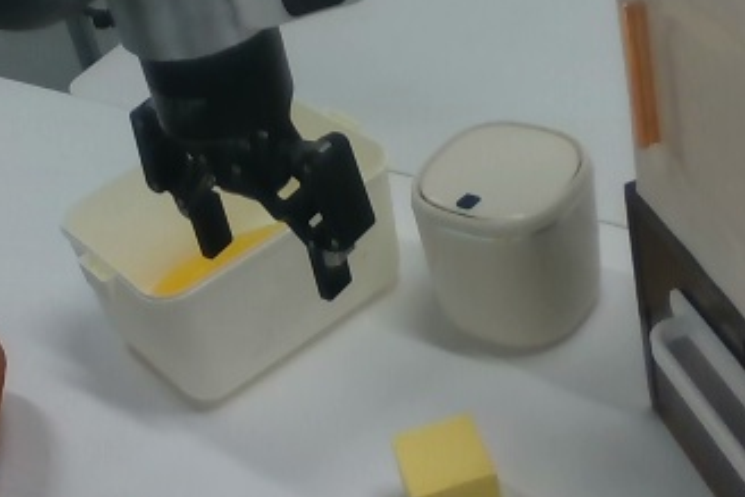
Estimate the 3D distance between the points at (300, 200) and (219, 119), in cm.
7.2
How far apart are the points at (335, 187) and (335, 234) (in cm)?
2.8
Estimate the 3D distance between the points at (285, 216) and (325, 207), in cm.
3.0
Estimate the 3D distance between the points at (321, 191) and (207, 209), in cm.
12.3
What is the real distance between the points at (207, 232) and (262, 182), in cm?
9.5
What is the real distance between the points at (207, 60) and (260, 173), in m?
0.076
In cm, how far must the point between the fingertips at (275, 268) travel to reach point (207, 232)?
4.7
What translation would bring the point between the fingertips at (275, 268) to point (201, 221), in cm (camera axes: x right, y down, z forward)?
-4.4, -2.7, 0.8
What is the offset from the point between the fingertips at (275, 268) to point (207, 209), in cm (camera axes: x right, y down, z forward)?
-4.0, -3.4, 1.0
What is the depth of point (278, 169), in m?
0.722
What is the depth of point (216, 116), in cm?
69.6
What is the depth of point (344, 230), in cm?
71.6
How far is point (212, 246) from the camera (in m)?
0.819
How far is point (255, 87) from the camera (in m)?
0.696
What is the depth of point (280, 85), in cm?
71.0
